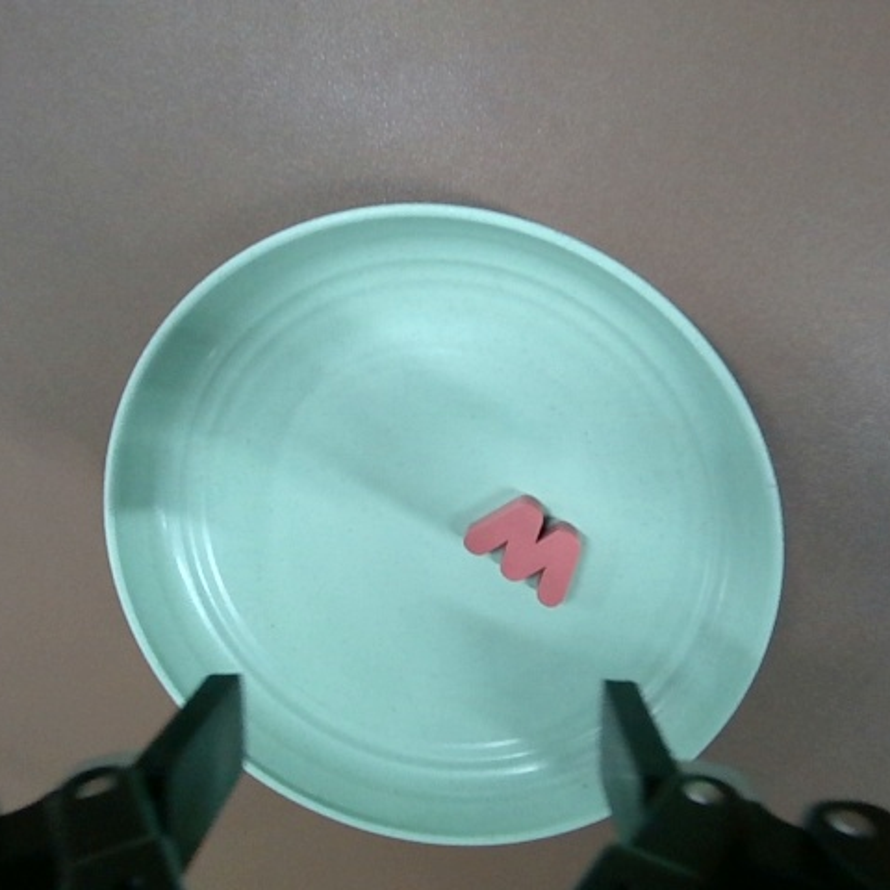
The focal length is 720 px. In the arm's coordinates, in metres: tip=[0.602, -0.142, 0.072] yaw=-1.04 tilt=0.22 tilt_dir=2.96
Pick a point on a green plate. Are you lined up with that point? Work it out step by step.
Green plate: at (240, 427)
Going straight down, the gripper lands at: (466, 590)
Error right in the image ≈ -0.071 m
Error up in the image ≈ 0.055 m
Image right, in the arm's axes = (cos(yaw), sin(yaw)) = (cos(-1.04), sin(-1.04)) = (0.506, -0.862)
Image up, in the arm's axes = (-sin(yaw), cos(yaw)) = (0.862, 0.506)
Move = error right * image right + error up * image up = -0.071 * (0.506, -0.862) + 0.055 * (0.862, 0.506) = (0.011, 0.089) m
Target = tip + move = (0.602, -0.142) + (0.011, 0.089) = (0.613, -0.053) m
Distance to move = sqrt(0.011^2 + 0.089^2) = 0.090 m
Lined up (within 0.02 m)? 0.090 >= 0.02, so no
